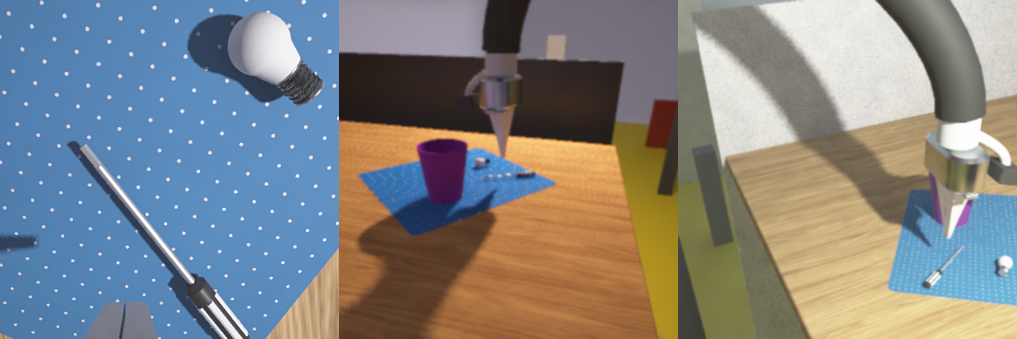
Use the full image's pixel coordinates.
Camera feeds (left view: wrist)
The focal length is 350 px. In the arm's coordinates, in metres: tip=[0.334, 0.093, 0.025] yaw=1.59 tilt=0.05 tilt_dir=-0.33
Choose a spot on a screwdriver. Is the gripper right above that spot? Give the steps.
Screwdriver: at (195, 284)
Spot straight below the gripper: (138, 231)
Gap right in the image: about 0.024 m
Gap up in the image: about -0.020 m
Image right, in the arm's axes = (cos(yaw), sin(yaw)) = (cos(1.59), sin(1.59)) = (-0.019, 1.000)
Image up, in the arm's axes = (-sin(yaw), cos(yaw)) = (-1.000, -0.019)
Move = gap right * image right + gap up * image up = 0.024 * (-0.019, 1.000) + (-0.020) * (-1.000, -0.019) = (0.020, 0.024) m
New position = tip + move = (0.334, 0.093) + (0.020, 0.024) = (0.354, 0.117) m
Distance to move = sqrt(0.020^2 + 0.024^2) = 0.031 m
Lined up (within 0.02 m)? 0.031 >= 0.02, so no
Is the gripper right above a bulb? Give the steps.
Bulb: at (272, 56)
Spot straight below the gripper: (138, 231)
Gap right in the image: about 0.044 m
Gap up in the image: about 0.070 m
Image right, in the arm's axes = (cos(yaw), sin(yaw)) = (cos(1.59), sin(1.59)) = (-0.019, 1.000)
Image up, in the arm's axes = (-sin(yaw), cos(yaw)) = (-1.000, -0.019)
Move = gap right * image right + gap up * image up = 0.044 * (-0.019, 1.000) + 0.070 * (-1.000, -0.019) = (-0.071, 0.043) m
New position = tip + move = (0.334, 0.093) + (-0.071, 0.043) = (0.263, 0.136) m
Distance to move = sqrt((-0.071)^2 + 0.043^2) = 0.083 m
Lined up (within 0.02 m)? 0.083 >= 0.02, so no
